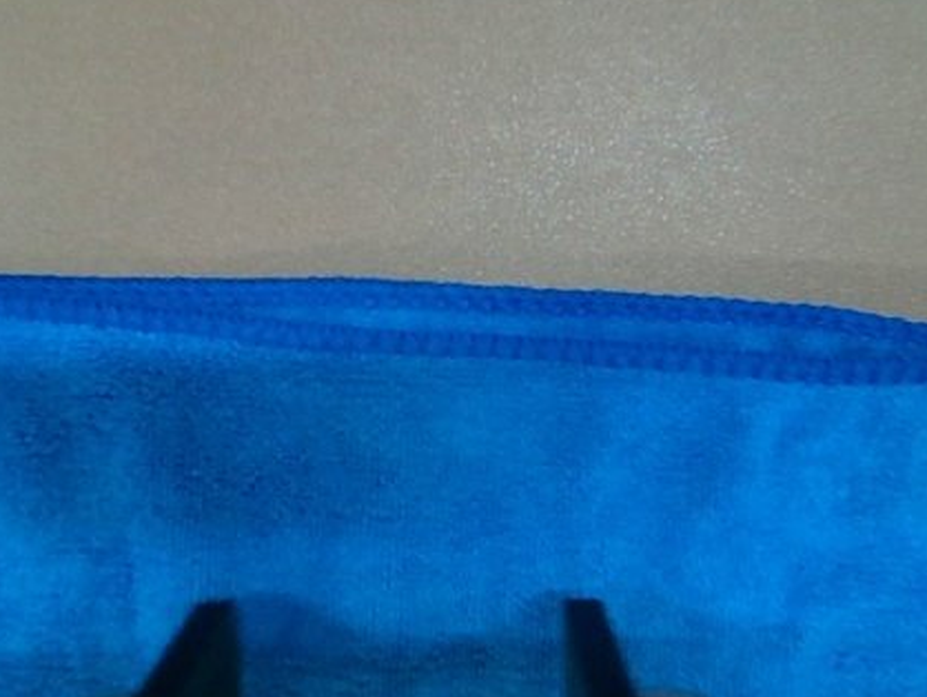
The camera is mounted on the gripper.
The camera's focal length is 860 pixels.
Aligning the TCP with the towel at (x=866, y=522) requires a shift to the right.
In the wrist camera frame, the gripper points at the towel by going up.
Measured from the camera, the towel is 15 cm away.
